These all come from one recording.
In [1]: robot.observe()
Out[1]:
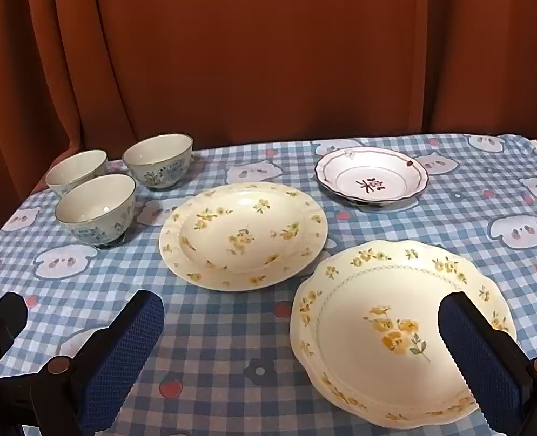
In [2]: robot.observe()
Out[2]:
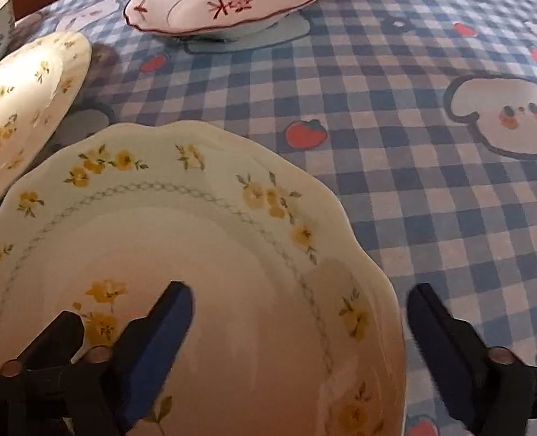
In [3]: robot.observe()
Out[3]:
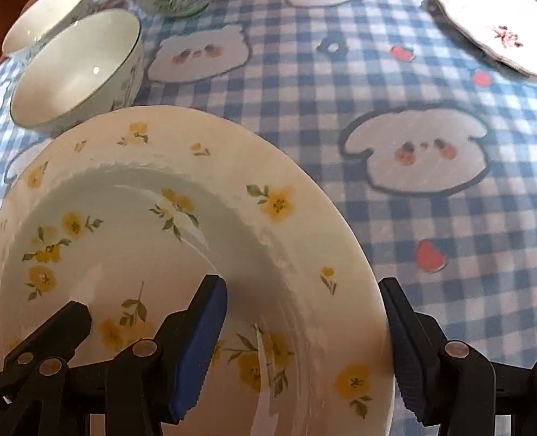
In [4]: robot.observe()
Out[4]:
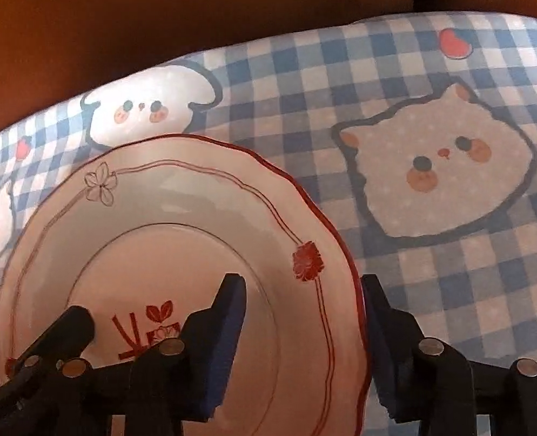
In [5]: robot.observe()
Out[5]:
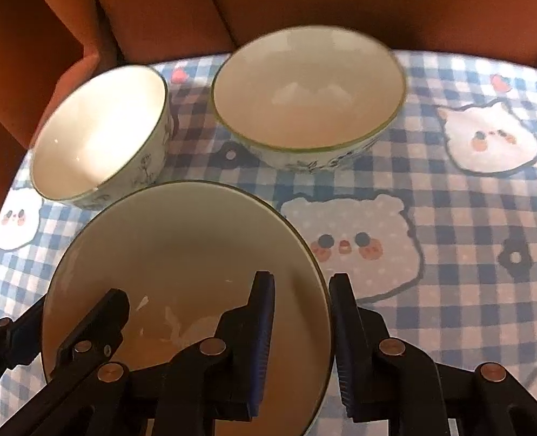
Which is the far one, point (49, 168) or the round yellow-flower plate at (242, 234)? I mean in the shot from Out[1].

point (49, 168)

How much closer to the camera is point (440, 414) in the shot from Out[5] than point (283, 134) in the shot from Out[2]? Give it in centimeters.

12.9 cm

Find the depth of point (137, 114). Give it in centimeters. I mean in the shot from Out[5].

25.3 cm

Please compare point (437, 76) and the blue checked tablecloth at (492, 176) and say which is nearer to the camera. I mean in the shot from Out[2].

the blue checked tablecloth at (492, 176)

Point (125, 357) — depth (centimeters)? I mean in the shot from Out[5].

13.9 cm

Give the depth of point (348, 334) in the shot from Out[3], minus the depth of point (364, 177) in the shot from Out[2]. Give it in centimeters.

-7.0 cm

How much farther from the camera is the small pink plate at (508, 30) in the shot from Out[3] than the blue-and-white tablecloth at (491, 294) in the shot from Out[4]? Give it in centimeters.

13.6 cm

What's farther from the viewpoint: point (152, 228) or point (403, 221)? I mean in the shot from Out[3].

point (403, 221)

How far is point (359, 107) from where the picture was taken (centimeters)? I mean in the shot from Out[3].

23.8 cm

